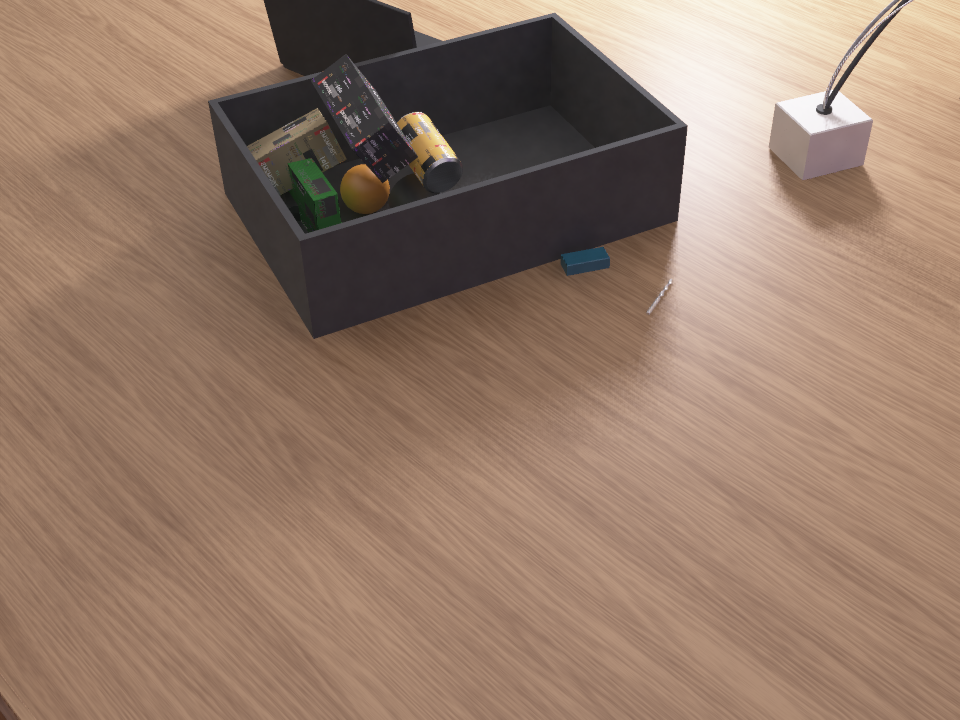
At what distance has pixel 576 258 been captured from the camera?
6.117 feet

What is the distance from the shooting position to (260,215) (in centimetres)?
183.8

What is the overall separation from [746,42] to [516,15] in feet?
1.460

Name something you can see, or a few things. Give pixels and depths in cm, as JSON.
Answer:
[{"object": "block", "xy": [585, 261], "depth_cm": 185.9}]

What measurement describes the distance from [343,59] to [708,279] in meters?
0.629

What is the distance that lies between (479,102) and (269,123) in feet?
1.215

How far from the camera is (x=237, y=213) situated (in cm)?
199.6

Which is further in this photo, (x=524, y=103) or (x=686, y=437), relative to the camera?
(x=524, y=103)

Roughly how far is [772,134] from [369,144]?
27.40 inches

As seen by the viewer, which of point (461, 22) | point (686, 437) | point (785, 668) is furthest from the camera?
point (461, 22)

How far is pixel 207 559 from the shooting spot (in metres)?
1.485

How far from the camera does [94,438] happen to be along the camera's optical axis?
163.6cm

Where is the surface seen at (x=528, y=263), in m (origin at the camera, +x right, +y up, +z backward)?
(0.071, 0.142, -1.873)

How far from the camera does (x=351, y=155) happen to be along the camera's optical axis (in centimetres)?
209.2

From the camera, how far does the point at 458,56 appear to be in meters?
2.069

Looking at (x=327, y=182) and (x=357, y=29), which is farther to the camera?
(x=357, y=29)

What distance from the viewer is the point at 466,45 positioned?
2063 mm

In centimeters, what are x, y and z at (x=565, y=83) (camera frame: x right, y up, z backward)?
(14.4, 46.5, -213.9)
